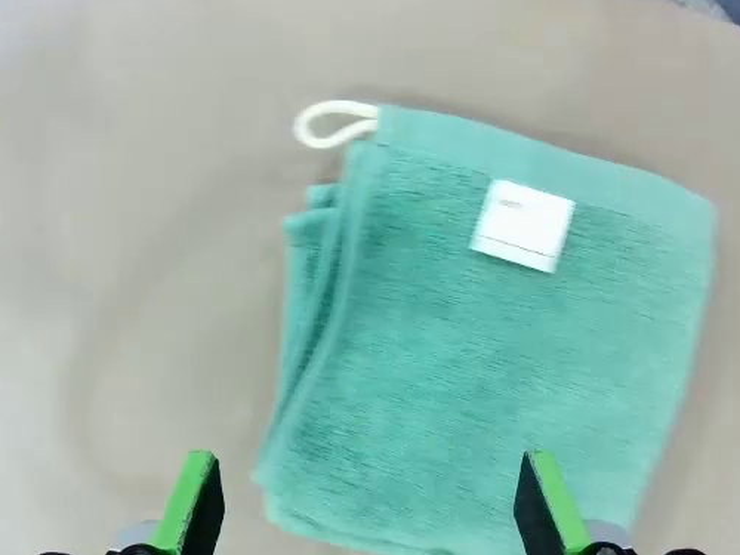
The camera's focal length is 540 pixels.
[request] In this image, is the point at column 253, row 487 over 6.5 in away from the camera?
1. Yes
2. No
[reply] 1
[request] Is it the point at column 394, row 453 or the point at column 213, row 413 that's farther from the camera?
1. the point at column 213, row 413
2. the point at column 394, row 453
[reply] 1
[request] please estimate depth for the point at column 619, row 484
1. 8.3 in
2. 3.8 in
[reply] 1
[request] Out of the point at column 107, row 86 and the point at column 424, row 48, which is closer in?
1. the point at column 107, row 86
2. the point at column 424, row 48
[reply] 2
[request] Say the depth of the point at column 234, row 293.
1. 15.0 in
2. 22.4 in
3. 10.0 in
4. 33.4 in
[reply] 3
